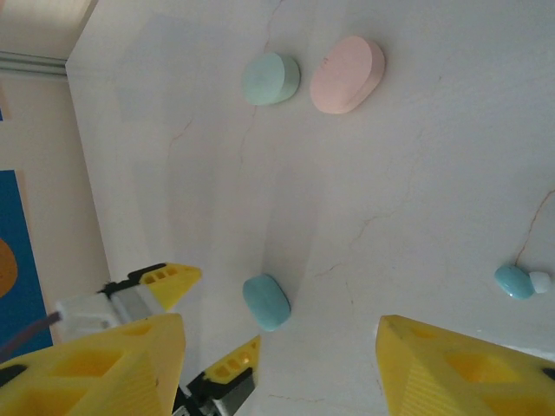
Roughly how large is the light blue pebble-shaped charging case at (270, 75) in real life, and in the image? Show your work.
Physical size ≈ 4.2 cm
Edges: (270, 53), (270, 103)
Apparent size = 103 − 53 = 50 px
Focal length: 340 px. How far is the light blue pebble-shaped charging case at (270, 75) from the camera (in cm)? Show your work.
Distance from the camera = focal length × physical size / apparent size = 340 × 4.2 / 50 = 28.6 cm
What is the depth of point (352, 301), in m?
0.301
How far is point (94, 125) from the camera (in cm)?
70.4
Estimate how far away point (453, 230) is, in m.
0.231
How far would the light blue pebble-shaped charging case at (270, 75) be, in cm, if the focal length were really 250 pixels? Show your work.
Distance from the camera = focal length × physical size / apparent size = 250 × 4.2 / 50 = 21.0 cm
